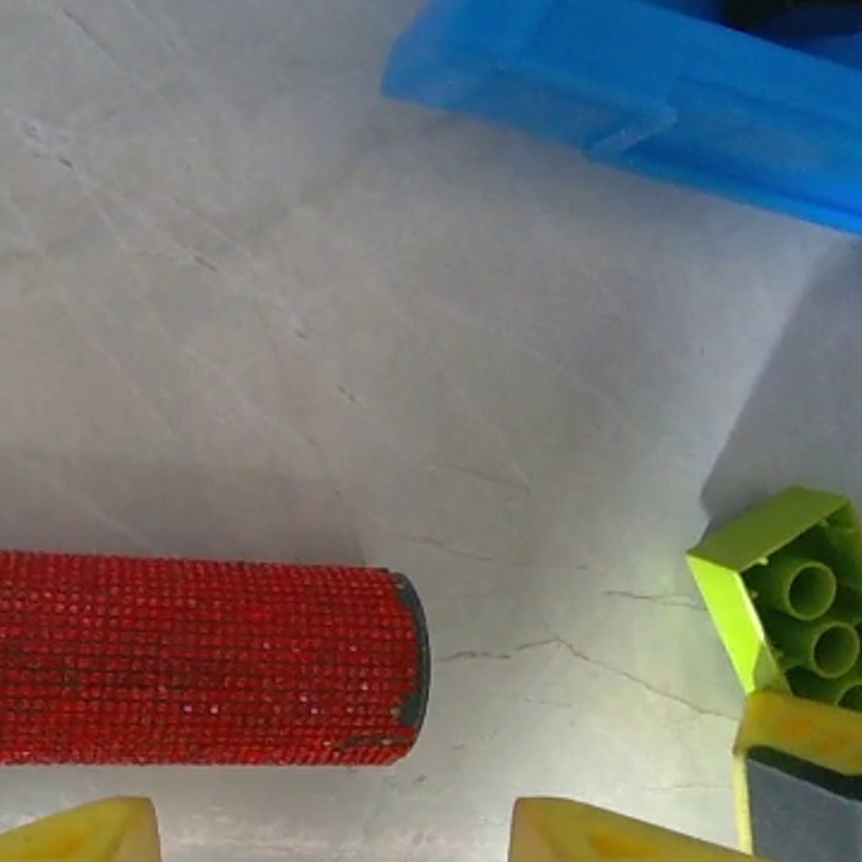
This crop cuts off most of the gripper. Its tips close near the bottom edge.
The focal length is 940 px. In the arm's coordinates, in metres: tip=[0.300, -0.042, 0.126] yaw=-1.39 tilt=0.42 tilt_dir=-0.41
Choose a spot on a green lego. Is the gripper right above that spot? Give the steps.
Green lego: pixel (788, 580)
Spot straight below the gripper: (230, 653)
Gap right in the picture ≈ 0.123 m
Gap up in the picture ≈ 0.004 m
Picture right, in the arm's axes = (cos(yaw), sin(yaw)) = (cos(-1.39), sin(-1.39)) = (0.180, -0.984)
Picture up, in the arm's axes = (-sin(yaw), cos(yaw)) = (0.984, 0.180)
Move = gap right × picture right + gap up × picture up = 0.123 × (0.180, -0.984) + 0.004 × (0.984, 0.180) = (0.026, -0.120) m
Goal = tip + move = (0.300, -0.042) + (0.026, -0.120) = (0.326, -0.162) m
Length of the move = √(0.026² + (-0.120)²) = 0.123 m
Lined up (within 0.02 m)? 0.123 ≥ 0.02, so no
